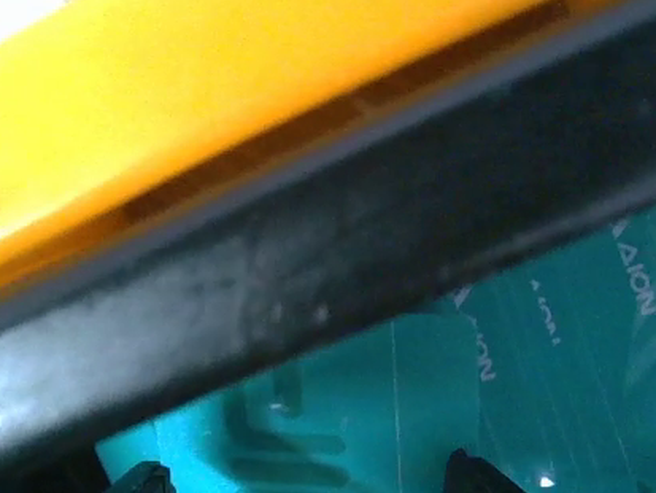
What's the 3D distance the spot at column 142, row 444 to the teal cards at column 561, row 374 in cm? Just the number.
6.8

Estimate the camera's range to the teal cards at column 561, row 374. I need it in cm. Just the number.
9.6

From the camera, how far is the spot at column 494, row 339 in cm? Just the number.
9.3

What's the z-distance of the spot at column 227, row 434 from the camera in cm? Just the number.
9.9

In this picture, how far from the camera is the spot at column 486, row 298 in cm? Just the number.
9.2

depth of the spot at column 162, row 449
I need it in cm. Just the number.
10.1

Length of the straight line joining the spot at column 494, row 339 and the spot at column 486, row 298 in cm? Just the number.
0.7

